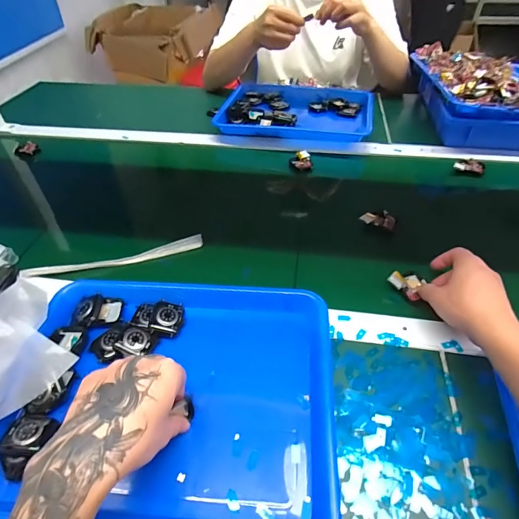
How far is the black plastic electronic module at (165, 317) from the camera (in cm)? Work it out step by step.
Endpoints: (171, 302), (164, 336)
Real size ≈ 4.1 cm
Apparent size = √((171 − 164)² + (336 − 302)²) = 35 px
Focal length ≈ 350 px
Distance from the camera = focal length × real size ÷ apparent size = 350 × 4.1 ÷ 35 = 41.0 cm
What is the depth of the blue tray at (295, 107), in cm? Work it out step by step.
Endpoints: (220, 108), (373, 117)
Real size ≈ 35.5 cm
Apparent size = √((373 − 220)² + (117 − 108)²) = 153 px
Distance from the camera = focal length × real size ÷ apparent size = 350 × 35.5 ÷ 153 = 81.2 cm
